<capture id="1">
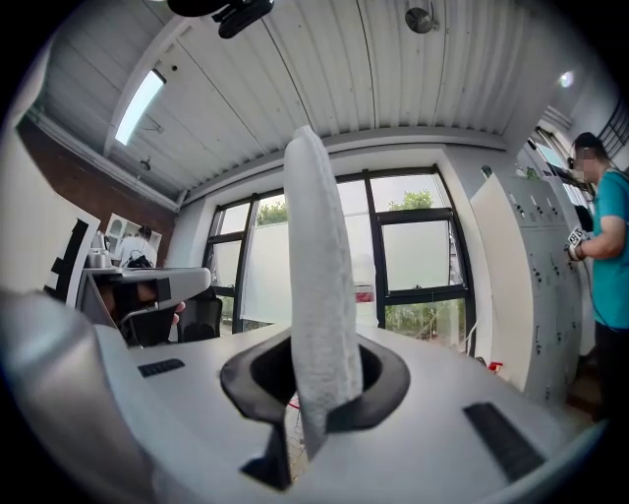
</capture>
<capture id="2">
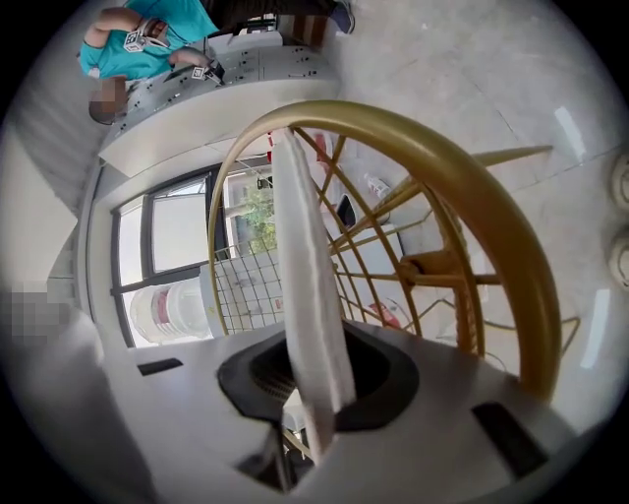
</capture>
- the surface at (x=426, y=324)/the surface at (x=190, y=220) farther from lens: The surface at (x=190, y=220)
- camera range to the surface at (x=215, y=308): 0.44 metres
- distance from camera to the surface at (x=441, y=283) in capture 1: 1.26 metres
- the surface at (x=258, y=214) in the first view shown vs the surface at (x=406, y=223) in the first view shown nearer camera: The surface at (x=406, y=223) in the first view shown
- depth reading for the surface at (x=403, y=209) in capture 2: 0.56 metres
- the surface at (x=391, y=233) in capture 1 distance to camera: 1.51 metres
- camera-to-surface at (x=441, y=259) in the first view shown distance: 1.30 metres
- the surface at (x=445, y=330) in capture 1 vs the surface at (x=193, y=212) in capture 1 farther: The surface at (x=193, y=212) in capture 1
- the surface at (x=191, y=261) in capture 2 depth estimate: 1.10 metres
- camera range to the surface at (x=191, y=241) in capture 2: 1.14 metres
